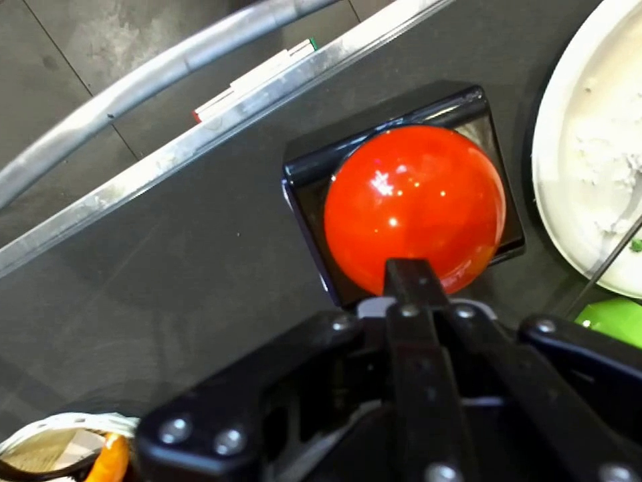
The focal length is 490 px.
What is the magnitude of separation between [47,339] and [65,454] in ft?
0.308

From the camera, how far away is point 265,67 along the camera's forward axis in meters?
0.341

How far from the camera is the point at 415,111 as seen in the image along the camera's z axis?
24.1cm

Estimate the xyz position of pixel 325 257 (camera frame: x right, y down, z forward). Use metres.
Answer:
(0.002, 0.009, 0.255)

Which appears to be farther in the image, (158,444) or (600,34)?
(600,34)

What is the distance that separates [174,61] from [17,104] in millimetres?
945

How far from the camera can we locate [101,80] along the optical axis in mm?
1102

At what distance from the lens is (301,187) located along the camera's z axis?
0.245 m

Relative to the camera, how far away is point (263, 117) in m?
0.310

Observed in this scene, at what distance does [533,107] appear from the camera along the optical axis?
12.17 inches

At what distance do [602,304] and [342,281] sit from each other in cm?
21.1

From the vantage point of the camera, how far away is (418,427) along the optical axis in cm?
7.8

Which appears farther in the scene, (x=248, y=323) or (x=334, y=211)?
(x=248, y=323)

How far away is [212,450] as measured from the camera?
0.273 feet

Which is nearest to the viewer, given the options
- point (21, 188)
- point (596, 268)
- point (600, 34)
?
point (600, 34)

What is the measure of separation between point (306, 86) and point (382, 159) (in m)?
0.111

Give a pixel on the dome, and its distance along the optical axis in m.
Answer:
[416, 194], 0.217 m

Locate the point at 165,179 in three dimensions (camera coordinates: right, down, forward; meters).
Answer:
(-0.102, -0.040, 0.322)
